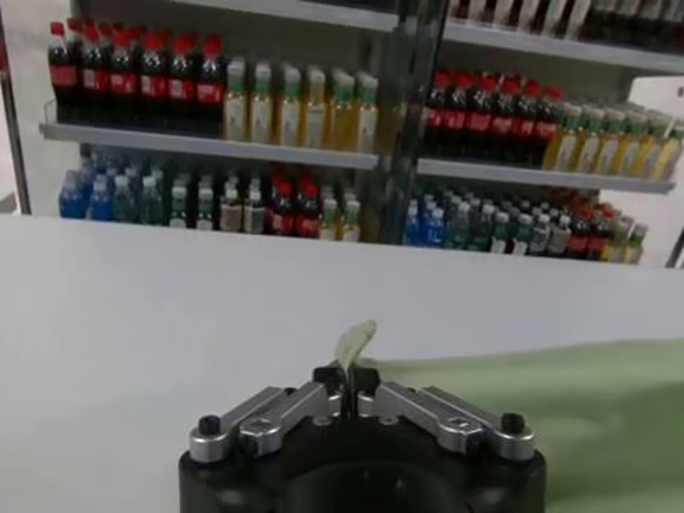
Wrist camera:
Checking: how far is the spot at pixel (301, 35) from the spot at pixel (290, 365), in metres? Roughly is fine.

1.36 m.

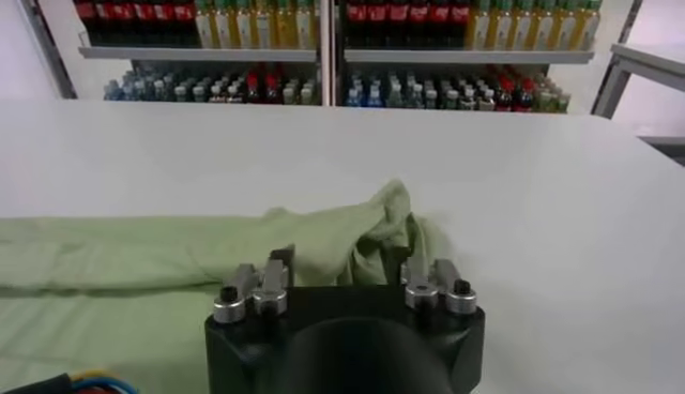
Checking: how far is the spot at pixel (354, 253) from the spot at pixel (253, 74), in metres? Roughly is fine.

1.34 m.

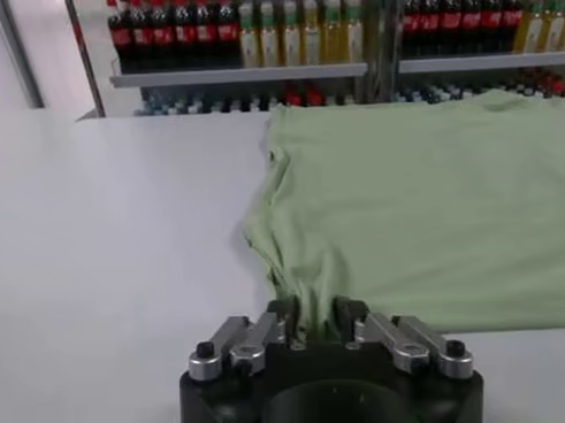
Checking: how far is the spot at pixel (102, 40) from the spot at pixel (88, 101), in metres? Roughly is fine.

0.84 m.

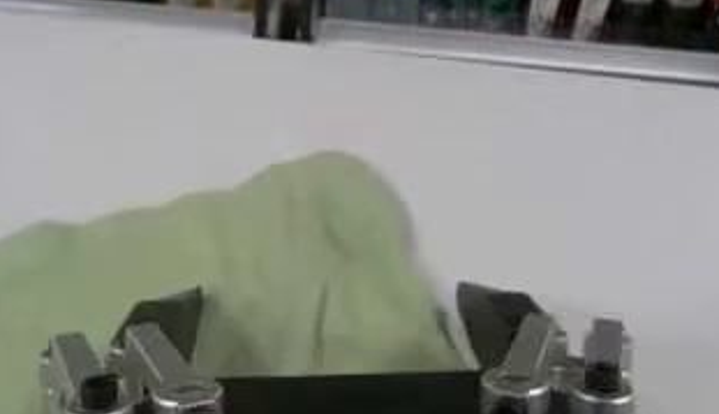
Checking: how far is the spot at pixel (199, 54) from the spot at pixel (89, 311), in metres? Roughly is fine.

0.14 m.

